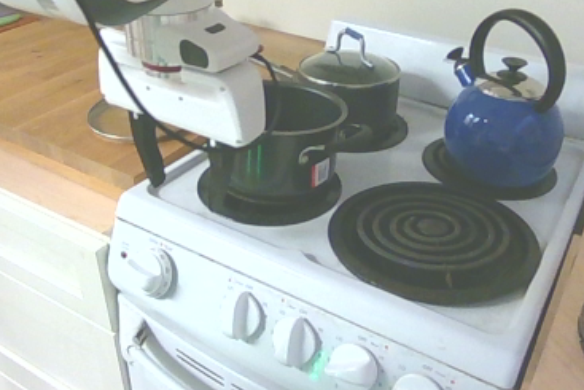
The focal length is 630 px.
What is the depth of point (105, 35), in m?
0.67
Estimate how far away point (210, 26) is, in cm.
58.5
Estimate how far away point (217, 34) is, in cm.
57.7
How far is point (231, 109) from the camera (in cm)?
58.0
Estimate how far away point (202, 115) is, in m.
0.61
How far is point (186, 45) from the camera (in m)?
0.56
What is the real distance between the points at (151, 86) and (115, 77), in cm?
5.4
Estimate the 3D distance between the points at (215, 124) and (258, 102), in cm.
4.7
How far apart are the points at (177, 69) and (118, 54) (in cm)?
8.5
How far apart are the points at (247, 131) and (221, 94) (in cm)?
4.2
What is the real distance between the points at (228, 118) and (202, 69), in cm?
5.5
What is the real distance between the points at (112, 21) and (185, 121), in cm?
16.0
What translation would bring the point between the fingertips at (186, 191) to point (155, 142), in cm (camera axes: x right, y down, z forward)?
-3.4, -5.5, -0.6
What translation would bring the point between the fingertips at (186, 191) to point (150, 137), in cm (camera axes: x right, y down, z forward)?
-3.8, -6.0, -1.4
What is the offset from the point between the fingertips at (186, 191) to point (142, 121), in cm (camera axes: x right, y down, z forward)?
-4.4, -7.8, -2.3
